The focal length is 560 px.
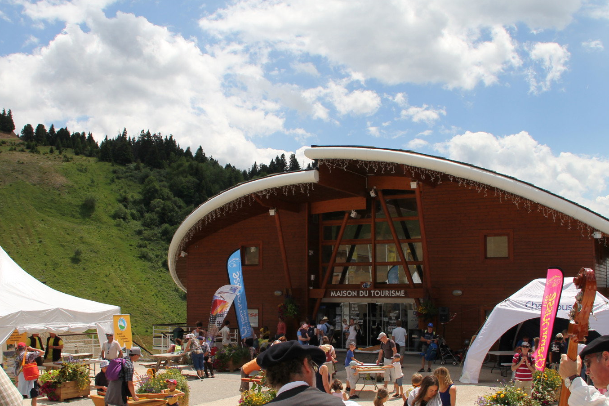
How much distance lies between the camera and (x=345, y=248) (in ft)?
72.0

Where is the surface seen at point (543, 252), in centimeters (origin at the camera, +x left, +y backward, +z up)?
(-758, -1796, -157)

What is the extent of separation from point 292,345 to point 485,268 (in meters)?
17.4

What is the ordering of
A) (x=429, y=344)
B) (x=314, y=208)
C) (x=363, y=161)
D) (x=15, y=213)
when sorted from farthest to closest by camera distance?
(x=15, y=213) → (x=314, y=208) → (x=363, y=161) → (x=429, y=344)

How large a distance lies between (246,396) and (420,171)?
39.9 ft

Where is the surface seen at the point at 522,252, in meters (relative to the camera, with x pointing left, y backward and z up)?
(-7.02, -18.26, -1.61)

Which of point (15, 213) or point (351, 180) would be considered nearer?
point (351, 180)

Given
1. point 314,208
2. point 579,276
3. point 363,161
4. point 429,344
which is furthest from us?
point 314,208

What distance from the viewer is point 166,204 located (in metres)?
75.7

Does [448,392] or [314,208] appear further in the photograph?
[314,208]

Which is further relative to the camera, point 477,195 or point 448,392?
point 477,195

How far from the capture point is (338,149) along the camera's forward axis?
18397 mm

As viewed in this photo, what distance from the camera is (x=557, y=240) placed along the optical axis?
17815 millimetres

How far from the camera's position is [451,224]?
19424 mm

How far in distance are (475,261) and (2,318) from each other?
1413 centimetres

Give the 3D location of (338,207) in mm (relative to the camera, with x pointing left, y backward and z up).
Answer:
(-1291, -21688, -169)

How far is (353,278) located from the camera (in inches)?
849

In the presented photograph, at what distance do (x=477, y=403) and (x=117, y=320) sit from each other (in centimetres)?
1007

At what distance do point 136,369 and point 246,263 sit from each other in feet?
22.8

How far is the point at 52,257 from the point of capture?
5789 centimetres

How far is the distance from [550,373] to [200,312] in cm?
1625

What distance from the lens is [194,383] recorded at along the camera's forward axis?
14379 mm

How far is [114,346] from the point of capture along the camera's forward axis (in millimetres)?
10091
